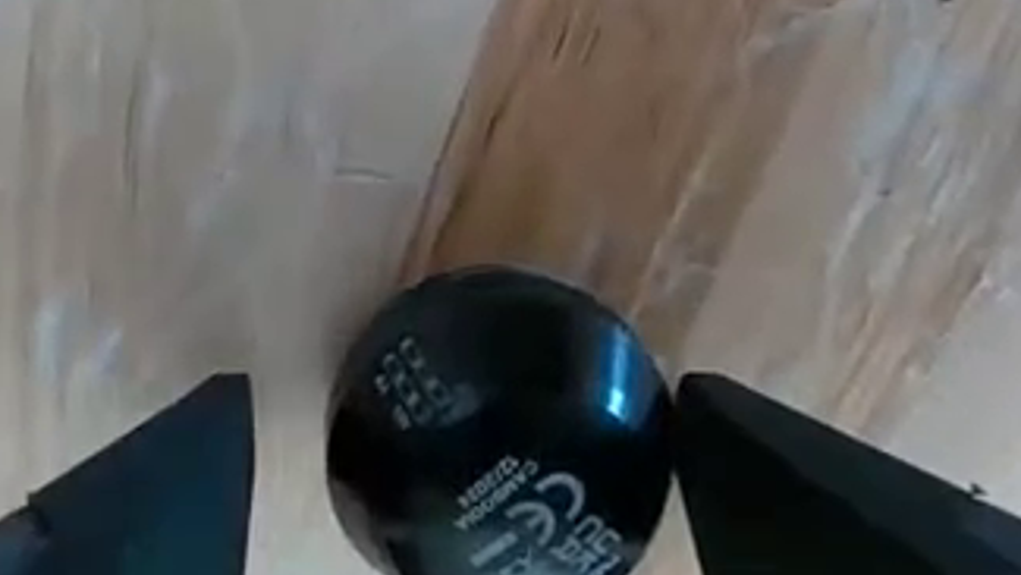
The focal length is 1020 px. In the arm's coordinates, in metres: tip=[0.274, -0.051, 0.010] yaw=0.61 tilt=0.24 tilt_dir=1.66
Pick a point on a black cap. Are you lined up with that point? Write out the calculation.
Black cap: pixel (497, 447)
Going straight down, the gripper lands at: (475, 427)
Offset right in the image ≈ -0.002 m
Offset up in the image ≈ 0.003 m
Image right, in the arm's axes = (cos(yaw), sin(yaw)) = (cos(0.61), sin(0.61)) = (0.820, 0.573)
Image up, in the arm's axes = (-sin(yaw), cos(yaw)) = (-0.573, 0.820)
Move = offset right × image right + offset up × image up = -0.002 × (0.820, 0.573) + 0.003 × (-0.573, 0.820) = (-0.003, 0.001) m
New position = tip + move = (0.274, -0.051) + (-0.003, 0.001) = (0.271, -0.050) m
Distance to move = √((-0.003)² + 0.001²) = 0.003 m
Lined up (within 0.02 m)? 0.003 < 0.02, so yes
